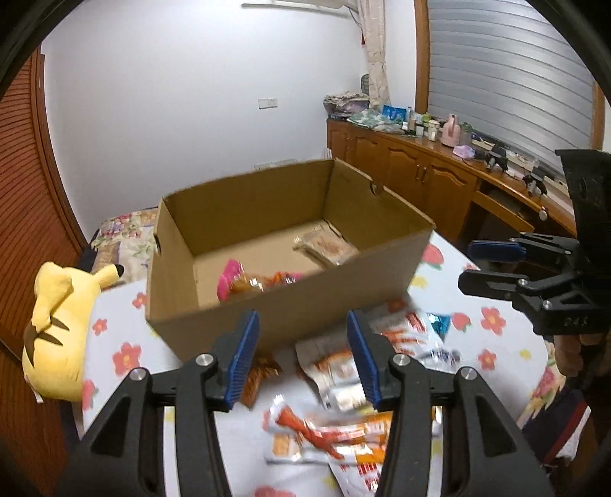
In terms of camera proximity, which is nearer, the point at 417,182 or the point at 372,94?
the point at 417,182

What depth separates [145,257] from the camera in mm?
815

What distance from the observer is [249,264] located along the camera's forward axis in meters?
0.372

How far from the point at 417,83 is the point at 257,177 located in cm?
188.3

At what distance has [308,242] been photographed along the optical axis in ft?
1.272

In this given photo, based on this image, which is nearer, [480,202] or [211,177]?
[480,202]

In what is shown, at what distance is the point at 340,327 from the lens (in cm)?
28.2

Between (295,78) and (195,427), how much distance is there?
2.272 metres

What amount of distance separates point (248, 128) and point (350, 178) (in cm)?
179.8

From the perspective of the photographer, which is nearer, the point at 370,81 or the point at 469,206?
the point at 469,206

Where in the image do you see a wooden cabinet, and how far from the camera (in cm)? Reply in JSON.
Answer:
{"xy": [420, 168], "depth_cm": 131.8}

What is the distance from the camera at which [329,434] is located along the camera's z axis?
171 millimetres

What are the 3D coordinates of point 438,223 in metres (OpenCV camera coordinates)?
(0.874, -0.195, 1.343)

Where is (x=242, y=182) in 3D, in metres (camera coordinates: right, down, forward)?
(-0.099, -0.113, 0.356)

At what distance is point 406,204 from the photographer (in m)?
0.276

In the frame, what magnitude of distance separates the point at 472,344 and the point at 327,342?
208 mm

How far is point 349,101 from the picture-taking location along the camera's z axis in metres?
1.719

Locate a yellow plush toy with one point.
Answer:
(57, 325)

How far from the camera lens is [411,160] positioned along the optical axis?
4.450ft

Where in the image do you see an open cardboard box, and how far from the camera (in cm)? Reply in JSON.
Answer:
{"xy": [290, 306], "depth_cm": 20.4}
